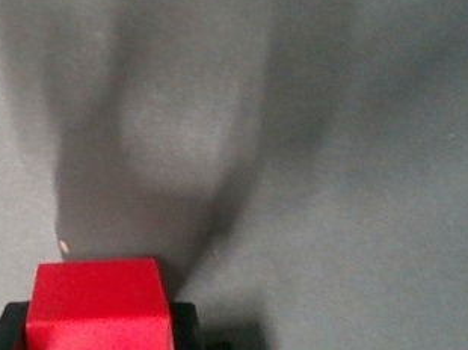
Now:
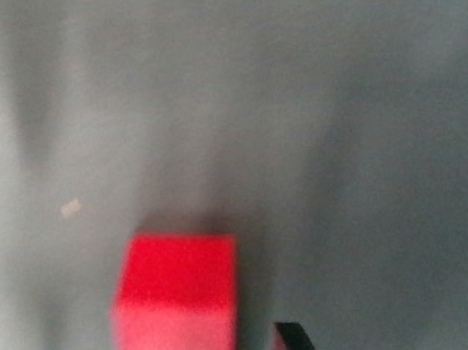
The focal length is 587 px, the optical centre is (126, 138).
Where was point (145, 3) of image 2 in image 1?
[149, 22]
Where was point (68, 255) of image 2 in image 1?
hidden
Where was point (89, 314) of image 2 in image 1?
out of view
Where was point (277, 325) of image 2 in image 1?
on the gripper
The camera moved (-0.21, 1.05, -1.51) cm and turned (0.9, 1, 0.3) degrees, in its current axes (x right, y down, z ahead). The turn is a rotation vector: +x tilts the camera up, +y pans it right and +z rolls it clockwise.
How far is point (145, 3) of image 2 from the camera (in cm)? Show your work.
In image 1: (149, 22)
Lens distortion: small
Without the rotation = (149, 22) rotated by (-0.9, -1, -0.3) degrees = (138, 32)
Shift in y = 32 - 3 = 29 px
Pixels from centre = 32 - 138 = -106 px
Depth = (focal length × move down - pixels from centre × move ahead) / shift = (587 × 1.05 - (-106) × (-1.51)) / 29 = (616.35 - 160.06) / 29 = 456.29 / 29 = 15.7 cm
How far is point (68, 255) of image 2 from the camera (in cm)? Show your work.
In image 1: hidden, so can't triangulate
Depth by eye ≈ 19.9 cm
